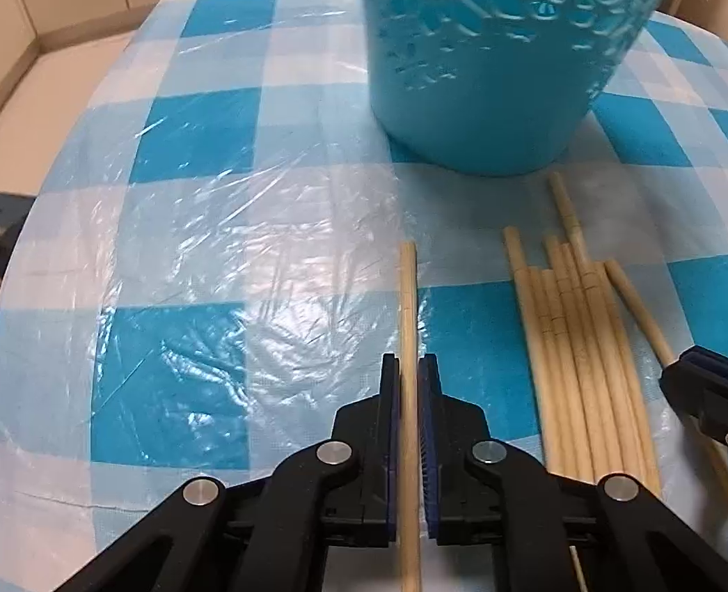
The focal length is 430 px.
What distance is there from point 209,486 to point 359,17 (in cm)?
24.9

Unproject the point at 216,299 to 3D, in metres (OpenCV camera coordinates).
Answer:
(-0.051, 0.002, 0.142)

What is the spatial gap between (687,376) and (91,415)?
0.662ft

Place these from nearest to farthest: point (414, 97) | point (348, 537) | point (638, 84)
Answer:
1. point (348, 537)
2. point (414, 97)
3. point (638, 84)

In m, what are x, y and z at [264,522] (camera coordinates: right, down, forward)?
(-0.018, 0.039, 0.066)

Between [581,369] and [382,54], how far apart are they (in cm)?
13.4

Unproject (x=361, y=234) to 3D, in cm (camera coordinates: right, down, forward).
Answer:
(-0.1, -2.2, 15.5)

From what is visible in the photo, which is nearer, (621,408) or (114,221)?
(621,408)

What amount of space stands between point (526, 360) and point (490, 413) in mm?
23

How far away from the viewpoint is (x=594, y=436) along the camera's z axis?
0.122m

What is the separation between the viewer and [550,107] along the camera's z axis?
5.14 inches

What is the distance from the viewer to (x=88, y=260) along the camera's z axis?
14.6cm

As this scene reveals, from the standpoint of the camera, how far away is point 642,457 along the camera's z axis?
0.384 feet

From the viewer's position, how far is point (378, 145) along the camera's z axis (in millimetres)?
173

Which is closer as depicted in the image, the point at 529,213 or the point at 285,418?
the point at 285,418

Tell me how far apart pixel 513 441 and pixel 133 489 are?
0.122m

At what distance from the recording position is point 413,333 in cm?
13.9

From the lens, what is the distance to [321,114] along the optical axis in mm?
180

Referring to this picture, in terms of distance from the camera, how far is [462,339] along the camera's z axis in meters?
0.139

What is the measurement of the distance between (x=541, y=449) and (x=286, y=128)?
0.162 metres

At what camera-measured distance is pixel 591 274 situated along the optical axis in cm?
14.7

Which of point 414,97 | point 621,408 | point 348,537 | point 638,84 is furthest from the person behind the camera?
point 638,84
